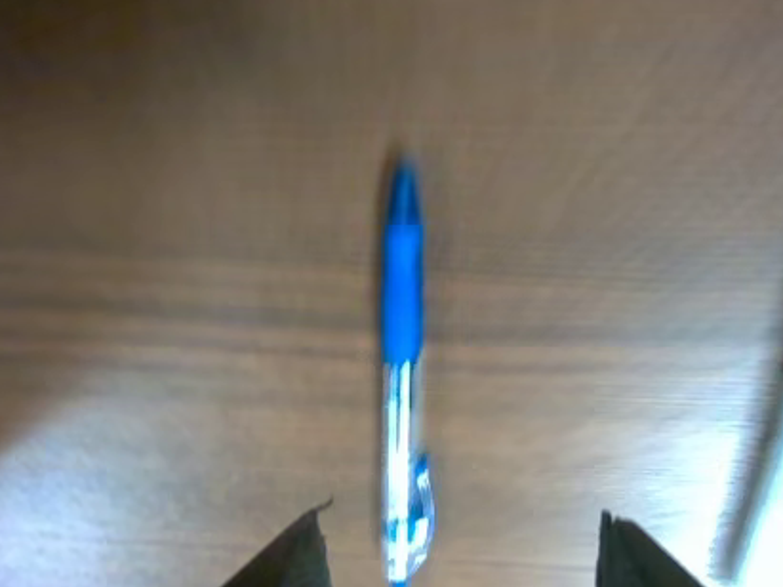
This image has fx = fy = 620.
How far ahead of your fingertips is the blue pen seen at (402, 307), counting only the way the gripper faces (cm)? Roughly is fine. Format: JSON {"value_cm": 9}
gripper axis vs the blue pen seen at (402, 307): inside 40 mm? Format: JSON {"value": true}
